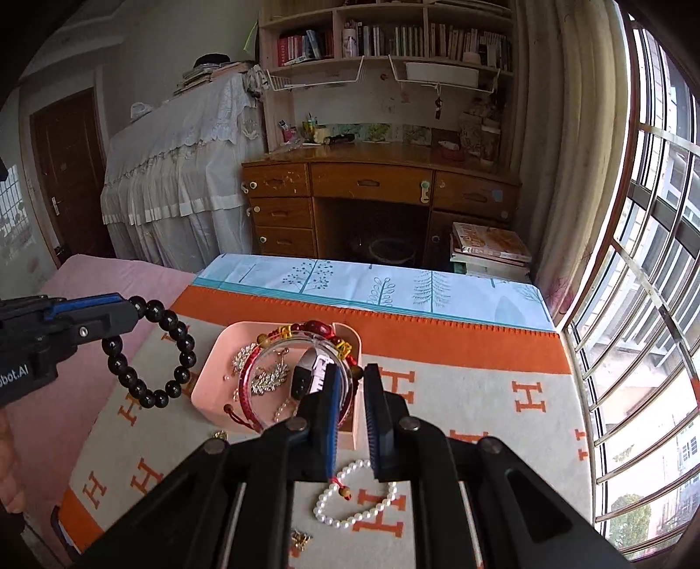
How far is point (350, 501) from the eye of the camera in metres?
0.197

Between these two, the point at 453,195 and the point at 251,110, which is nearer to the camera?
the point at 453,195

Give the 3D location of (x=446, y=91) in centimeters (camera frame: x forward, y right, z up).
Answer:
(98.1, 48.7, 106.7)

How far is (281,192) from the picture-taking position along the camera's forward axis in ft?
3.533

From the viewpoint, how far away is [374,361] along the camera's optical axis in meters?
0.320

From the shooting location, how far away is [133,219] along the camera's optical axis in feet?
4.037

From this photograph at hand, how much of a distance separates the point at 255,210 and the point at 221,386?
1.075 m

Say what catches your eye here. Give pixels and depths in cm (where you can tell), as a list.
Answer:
- pink tray (210, 385): 26.9 cm
- black bead bracelet (153, 350)

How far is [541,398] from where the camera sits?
0.254 metres

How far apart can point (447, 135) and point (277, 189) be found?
91.9 centimetres

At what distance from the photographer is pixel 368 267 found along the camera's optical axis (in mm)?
473

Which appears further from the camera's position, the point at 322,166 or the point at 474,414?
the point at 322,166

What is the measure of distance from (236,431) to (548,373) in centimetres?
39.3

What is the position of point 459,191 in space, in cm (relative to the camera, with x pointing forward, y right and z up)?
(87.0, 39.9, 40.4)

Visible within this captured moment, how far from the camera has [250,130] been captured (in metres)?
1.078

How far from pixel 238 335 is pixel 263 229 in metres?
1.038

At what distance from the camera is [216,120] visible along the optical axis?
0.940 meters
